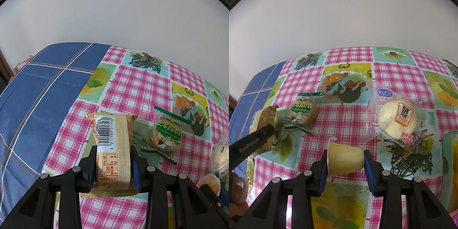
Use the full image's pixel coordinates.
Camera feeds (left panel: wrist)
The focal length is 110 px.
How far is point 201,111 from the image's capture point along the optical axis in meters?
0.186

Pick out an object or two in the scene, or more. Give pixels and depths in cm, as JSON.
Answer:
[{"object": "tan wafer pack", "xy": [112, 149], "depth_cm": 9.1}]

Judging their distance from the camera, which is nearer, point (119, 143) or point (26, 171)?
point (119, 143)

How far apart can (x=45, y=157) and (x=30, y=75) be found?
9.58 inches

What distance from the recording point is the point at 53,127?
0.158m

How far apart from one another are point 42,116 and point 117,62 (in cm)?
20.5

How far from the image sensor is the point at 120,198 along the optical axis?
0.371 ft

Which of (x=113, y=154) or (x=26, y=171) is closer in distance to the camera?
(x=113, y=154)

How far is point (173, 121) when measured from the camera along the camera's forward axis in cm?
14.7

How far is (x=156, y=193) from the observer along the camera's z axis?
0.163ft

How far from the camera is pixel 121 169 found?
8.4 centimetres

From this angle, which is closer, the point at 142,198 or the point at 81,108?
the point at 142,198

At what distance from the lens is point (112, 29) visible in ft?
0.824

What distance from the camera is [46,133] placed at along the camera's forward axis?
153 millimetres

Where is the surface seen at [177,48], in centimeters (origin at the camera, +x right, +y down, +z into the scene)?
(17.9, -18.9, 22.7)

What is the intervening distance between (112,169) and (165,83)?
8.28 inches

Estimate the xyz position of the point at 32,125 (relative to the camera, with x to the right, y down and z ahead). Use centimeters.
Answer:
(-15.2, 1.8, 15.7)

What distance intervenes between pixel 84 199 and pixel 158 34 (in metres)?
0.391
